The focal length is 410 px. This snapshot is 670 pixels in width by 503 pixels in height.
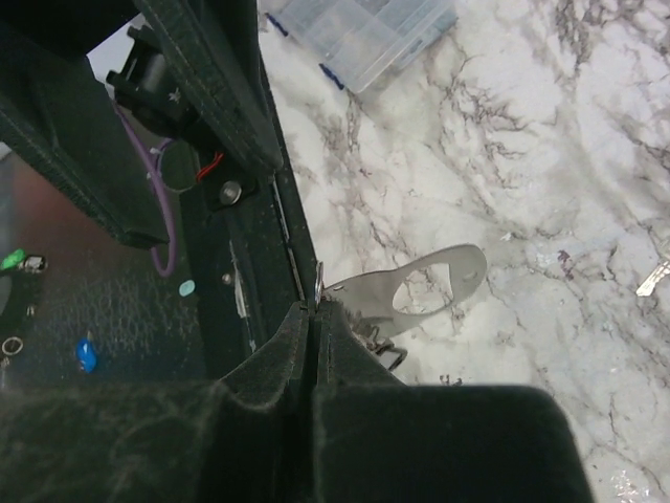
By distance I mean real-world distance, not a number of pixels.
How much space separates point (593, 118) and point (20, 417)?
1.369 ft

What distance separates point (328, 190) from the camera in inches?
17.15

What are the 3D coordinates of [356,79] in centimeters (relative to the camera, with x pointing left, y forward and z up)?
(-1.8, 41.1, 17.6)

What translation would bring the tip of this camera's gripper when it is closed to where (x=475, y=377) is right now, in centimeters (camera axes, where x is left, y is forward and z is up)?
(-12.0, 18.9, -8.2)

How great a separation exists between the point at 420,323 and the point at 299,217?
173 mm

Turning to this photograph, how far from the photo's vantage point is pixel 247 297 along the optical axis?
1.459 ft

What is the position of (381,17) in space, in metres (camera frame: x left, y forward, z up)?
(-0.045, 0.418, 0.243)

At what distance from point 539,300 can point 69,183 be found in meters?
0.331

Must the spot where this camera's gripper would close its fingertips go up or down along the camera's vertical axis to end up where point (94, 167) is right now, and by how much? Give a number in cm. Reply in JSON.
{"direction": "up", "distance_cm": 4.3}

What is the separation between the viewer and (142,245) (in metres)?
0.114

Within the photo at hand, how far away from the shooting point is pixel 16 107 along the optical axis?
0.092 metres

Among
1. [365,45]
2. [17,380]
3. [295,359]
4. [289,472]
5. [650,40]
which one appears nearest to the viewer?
[289,472]

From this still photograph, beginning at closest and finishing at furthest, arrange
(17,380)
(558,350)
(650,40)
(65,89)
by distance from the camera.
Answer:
(65,89)
(558,350)
(650,40)
(17,380)

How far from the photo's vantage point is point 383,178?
1.352 ft

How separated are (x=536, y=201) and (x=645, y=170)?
0.269ft

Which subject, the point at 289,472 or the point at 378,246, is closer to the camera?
the point at 289,472

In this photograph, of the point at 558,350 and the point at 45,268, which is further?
the point at 45,268

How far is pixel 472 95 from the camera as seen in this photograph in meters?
0.394

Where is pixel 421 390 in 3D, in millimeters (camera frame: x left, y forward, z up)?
(-7, 32, -11)

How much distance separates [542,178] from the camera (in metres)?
0.352

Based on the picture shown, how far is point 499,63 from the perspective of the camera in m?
0.390

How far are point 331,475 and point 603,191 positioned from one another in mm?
378

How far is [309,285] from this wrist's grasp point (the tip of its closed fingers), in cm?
27.5

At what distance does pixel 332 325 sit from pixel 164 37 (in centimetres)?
7.9

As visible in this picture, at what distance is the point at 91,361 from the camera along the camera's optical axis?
0.513m

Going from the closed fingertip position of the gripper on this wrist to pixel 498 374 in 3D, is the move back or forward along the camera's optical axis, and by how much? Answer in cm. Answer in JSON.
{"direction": "forward", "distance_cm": 18.2}

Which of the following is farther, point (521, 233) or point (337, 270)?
point (337, 270)
